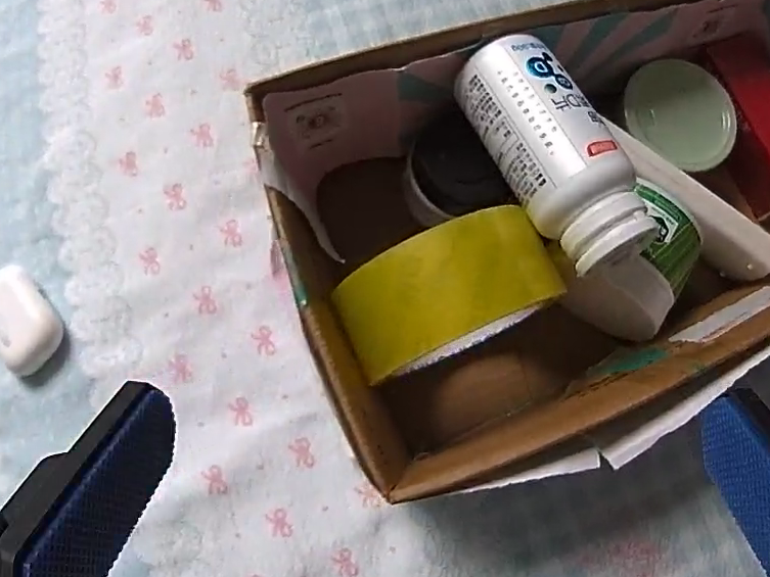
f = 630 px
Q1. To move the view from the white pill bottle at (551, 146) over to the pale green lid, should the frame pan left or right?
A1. Right.

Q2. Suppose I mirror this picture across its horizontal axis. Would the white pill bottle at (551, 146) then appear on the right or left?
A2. Right.

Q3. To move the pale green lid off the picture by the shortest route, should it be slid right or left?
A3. Right.

